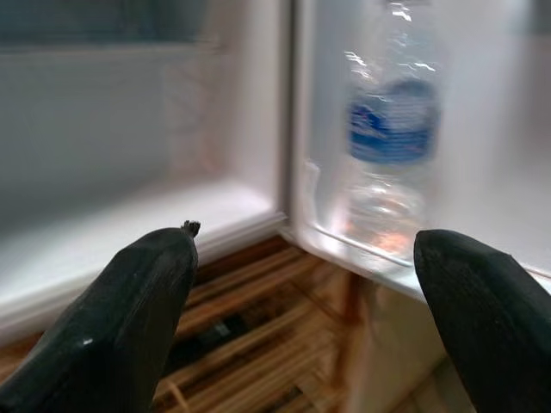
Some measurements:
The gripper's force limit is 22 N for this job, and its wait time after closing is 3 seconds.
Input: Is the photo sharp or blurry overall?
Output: Mostly blurry
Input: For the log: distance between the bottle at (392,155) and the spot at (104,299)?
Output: I get 215 millimeters.
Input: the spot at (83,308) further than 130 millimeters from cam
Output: No
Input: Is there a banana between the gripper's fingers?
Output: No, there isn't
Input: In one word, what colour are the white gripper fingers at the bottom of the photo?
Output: Black
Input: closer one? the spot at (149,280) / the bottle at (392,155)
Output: Closer: the spot at (149,280)
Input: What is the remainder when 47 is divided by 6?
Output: It is 5
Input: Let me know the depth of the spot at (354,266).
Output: About 300 millimeters.
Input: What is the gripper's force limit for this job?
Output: The gripper's force limit is 22 N.
